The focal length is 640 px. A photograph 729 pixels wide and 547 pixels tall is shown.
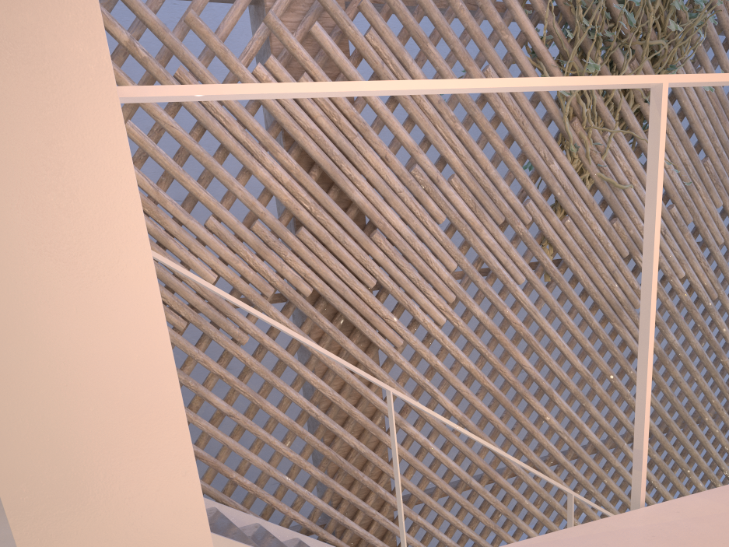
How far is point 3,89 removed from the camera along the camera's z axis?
1.61ft

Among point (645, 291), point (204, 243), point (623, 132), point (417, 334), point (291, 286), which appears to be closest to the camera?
point (645, 291)

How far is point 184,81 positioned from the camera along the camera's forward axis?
76.8 inches

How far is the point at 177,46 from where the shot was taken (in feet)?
6.38

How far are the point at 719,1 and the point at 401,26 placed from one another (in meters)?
1.68

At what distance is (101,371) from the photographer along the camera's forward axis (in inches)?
19.5

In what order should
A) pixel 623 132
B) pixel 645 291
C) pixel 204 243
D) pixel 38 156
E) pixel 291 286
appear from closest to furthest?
pixel 38 156 < pixel 645 291 < pixel 204 243 < pixel 291 286 < pixel 623 132

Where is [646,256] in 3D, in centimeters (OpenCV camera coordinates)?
(33, -2, 82)

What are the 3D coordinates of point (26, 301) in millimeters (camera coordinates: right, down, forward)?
(-240, 19, 481)

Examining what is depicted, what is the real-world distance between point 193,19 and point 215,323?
72 centimetres

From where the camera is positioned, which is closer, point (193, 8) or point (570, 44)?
point (193, 8)

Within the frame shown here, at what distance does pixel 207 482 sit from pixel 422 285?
0.95 meters

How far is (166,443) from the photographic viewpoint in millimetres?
507

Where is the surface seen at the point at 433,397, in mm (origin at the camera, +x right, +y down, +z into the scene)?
(245, 409, 2273)

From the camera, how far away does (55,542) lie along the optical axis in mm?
469

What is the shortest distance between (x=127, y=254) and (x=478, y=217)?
196 cm

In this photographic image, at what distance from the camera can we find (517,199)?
245cm

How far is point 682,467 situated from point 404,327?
165 cm

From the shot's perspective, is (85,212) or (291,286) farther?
(291,286)

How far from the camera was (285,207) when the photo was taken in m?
2.14

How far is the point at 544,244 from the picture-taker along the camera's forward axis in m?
2.55

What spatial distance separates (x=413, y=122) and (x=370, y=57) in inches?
9.0

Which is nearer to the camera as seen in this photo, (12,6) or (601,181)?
(12,6)
